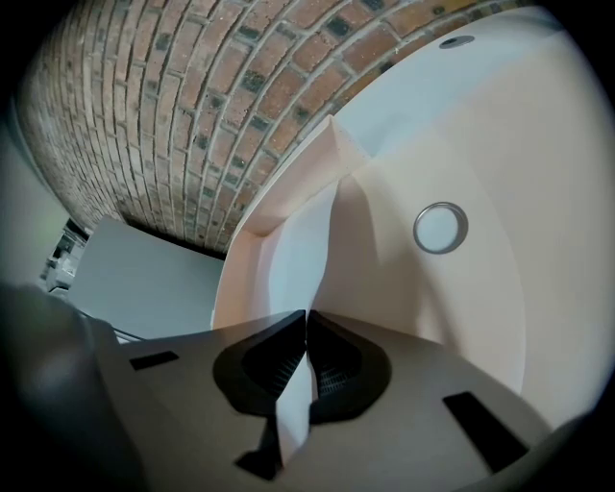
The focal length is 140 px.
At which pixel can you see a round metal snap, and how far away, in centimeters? (441, 228), 6 centimeters
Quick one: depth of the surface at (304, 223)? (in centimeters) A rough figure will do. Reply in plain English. Maybe 16 centimeters.
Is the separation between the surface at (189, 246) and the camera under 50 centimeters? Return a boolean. false
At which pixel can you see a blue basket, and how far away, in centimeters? I'd need a view that shows the blue basket, and this one doesn't.
